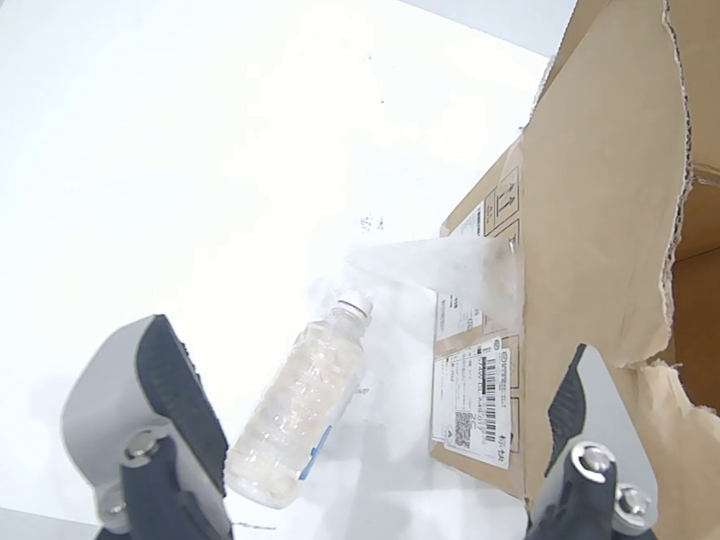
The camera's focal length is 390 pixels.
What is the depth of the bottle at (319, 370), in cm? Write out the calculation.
Physical span ≈ 18.9 cm
Edges: (248, 498), (362, 296)
Span in the image = √((362 − 248)² + (498 − 296)²) = 232 px
Distance = focal length × physical span / span in the image = 390 × 18.9 / 232 = 31.8 cm
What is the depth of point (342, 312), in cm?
33.9
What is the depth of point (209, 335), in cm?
34.4
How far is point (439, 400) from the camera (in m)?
0.354
